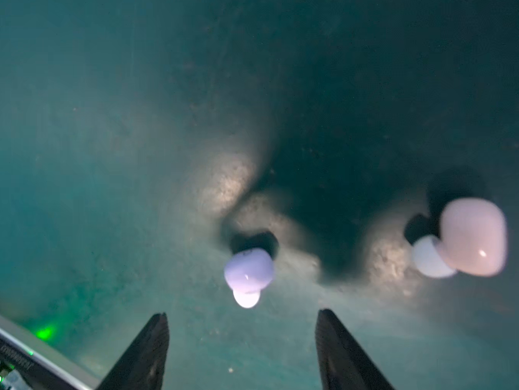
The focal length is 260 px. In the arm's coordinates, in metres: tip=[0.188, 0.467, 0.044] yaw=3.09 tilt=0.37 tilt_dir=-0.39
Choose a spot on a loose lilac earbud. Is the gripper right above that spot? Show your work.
Loose lilac earbud: pixel (248, 272)
Going straight down, the gripper lands at: (243, 295)
Error right in the image ≈ 0.001 m
Error up in the image ≈ 0.011 m
Image right, in the arm's axes = (cos(yaw), sin(yaw)) = (cos(3.09), sin(3.09)) = (-0.999, 0.052)
Image up, in the arm's axes = (-sin(yaw), cos(yaw)) = (-0.052, -0.999)
Move = error right × image right + error up × image up = 0.001 × (-0.999, 0.052) + 0.011 × (-0.052, -0.999) = (-0.002, -0.011) m
New position = tip + move = (0.188, 0.467) + (-0.002, -0.011) = (0.186, 0.456) m
Length of the move = √((-0.002)² + (-0.011)²) = 0.011 m
Lined up (within 0.02 m)? 0.011 < 0.02, so yes
